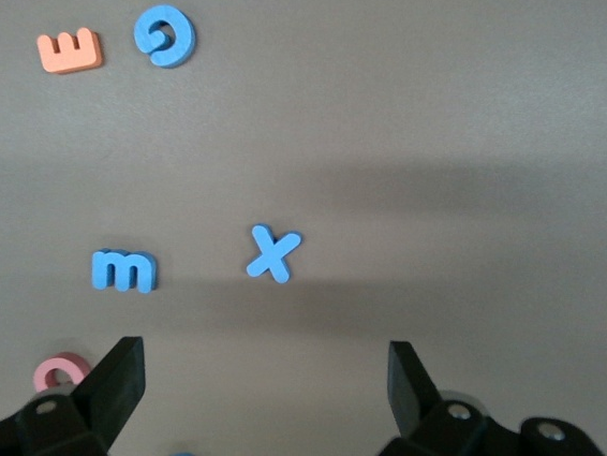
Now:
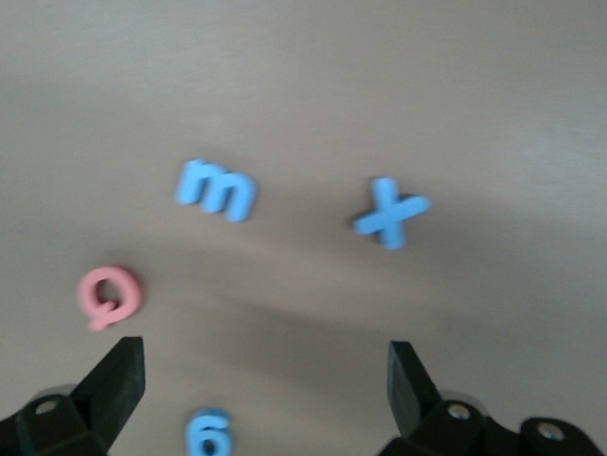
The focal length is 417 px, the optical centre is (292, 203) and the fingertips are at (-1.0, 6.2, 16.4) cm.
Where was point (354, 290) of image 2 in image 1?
[263, 324]
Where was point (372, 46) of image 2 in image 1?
[218, 119]
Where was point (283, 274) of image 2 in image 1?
[200, 325]
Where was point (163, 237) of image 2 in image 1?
[93, 321]
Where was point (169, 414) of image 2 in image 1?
out of view
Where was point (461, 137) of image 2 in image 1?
[314, 174]
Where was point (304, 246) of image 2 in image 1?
[210, 298]
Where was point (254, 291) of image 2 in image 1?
[181, 346]
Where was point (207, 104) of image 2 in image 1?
[97, 201]
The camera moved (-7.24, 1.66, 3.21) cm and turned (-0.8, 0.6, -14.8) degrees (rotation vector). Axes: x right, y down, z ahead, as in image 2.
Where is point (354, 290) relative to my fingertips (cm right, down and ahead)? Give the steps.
In image 1: (263, 324)
Lens distortion: small
With the camera's turn undone = (263, 324) rotated by (0.8, -0.6, 14.8) degrees = (230, 306)
Shift in x = 230 - 354 = -124 px
Pixels from centre = 230 - 292 = -62 px
Depth = (focal length * move right - pixels from centre * move ahead) / shift = (417 * (-7.24) - (-62) * 3.21) / (-124) = (-3019.08 - (-199.02)) / (-124) = -2820.06 / (-124) = 22.7 cm
Right of the camera = (x - centre x) * depth / focal length = (354 - 292) * 22.7 / 417 = 3.4 cm
Down from the camera = (y - centre y) * depth / focal length = (290 - 203) * 22.7 / 417 = 4.7 cm
Offset = (right, down, depth) - fingertips = (3.4, 4.7, 22.7) - (-1.0, 6.2, 16.4) = (4.4, -1.5, 6.3) cm
Between the fingers? no
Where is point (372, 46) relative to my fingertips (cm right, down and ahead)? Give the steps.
In image 1: (218, 119)
Lens distortion: small
With the camera's turn undone = (218, 119) rotated by (0.8, -0.6, 14.8) degrees = (238, 96)
Shift in x = 238 - 372 = -134 px
Pixels from centre = 238 - 292 = -54 px
Depth = (focal length * move right - pixels from centre * move ahead) / shift = (417 * (-7.24) - (-54) * 3.21) / (-134) = (-3019.08 - (-173.34)) / (-134) = -2845.74 / (-134) = 21.2 cm
Right of the camera = (x - centre x) * depth / focal length = (372 - 292) * 21.2 / 417 = 4.1 cm
Down from the camera = (y - centre y) * depth / focal length = (46 - 203) * 21.2 / 417 = -8.0 cm
Offset = (right, down, depth) - fingertips = (4.1, -8.0, 21.2) - (-1.0, 6.2, 16.4) = (5.1, -14.2, 4.8) cm
Between the fingers? no
